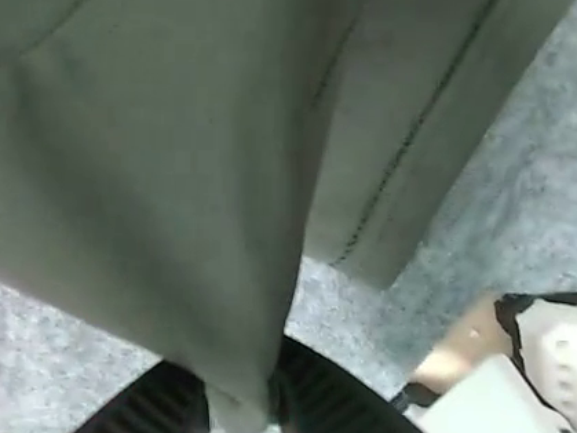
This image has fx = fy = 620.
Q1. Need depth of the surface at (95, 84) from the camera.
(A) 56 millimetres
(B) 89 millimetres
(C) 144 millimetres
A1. (C) 144 millimetres

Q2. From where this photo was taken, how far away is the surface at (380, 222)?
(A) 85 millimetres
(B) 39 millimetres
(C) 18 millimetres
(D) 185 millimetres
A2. (D) 185 millimetres

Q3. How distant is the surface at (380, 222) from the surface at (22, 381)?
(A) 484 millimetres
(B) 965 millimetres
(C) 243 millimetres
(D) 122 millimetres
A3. (D) 122 millimetres

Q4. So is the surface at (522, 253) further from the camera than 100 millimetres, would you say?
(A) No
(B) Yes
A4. (B) Yes

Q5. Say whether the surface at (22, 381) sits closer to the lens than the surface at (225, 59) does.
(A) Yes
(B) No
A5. (B) No

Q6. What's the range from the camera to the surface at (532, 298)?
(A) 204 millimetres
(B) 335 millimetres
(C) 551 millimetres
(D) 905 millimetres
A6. (A) 204 millimetres

